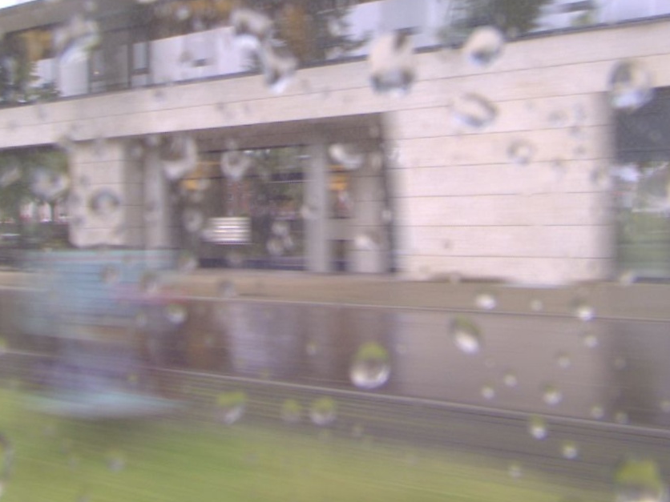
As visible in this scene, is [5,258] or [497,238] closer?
[497,238]

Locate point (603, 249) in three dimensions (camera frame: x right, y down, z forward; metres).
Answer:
(5.12, -0.04, 15.21)

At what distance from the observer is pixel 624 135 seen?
15.0 meters

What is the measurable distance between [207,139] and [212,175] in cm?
101

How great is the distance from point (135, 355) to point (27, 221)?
22024 millimetres

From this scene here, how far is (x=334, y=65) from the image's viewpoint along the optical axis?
17943 millimetres

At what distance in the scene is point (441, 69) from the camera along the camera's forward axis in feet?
54.5

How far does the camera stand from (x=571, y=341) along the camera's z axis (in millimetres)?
15416

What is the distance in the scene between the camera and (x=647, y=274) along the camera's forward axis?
15105 millimetres

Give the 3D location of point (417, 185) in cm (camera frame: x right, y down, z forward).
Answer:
(177, -137, 1698)

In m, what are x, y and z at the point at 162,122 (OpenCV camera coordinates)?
(-4.56, -3.27, 20.64)

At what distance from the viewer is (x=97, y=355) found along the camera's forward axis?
4.30 meters

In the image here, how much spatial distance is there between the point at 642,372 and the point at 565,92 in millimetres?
8726

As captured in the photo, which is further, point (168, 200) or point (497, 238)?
point (168, 200)

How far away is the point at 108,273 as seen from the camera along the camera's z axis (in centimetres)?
428

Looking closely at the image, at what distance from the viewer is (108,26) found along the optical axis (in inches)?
173

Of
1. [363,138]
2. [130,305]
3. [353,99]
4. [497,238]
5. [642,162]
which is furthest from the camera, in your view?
[363,138]

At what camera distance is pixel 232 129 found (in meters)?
20.4

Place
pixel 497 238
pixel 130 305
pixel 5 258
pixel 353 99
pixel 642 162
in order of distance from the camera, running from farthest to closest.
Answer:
pixel 5 258 → pixel 353 99 → pixel 497 238 → pixel 642 162 → pixel 130 305

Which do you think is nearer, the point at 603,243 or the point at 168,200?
the point at 603,243

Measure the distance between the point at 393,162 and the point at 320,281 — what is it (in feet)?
15.3

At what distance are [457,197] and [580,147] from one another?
2.67 metres

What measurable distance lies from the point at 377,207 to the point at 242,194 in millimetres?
7844
